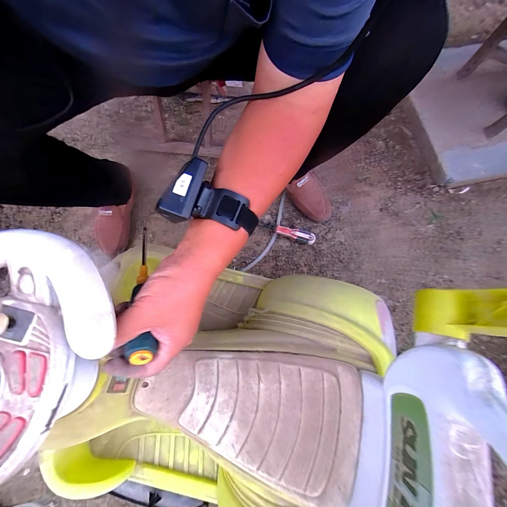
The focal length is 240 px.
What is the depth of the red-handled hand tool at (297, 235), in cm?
67.6
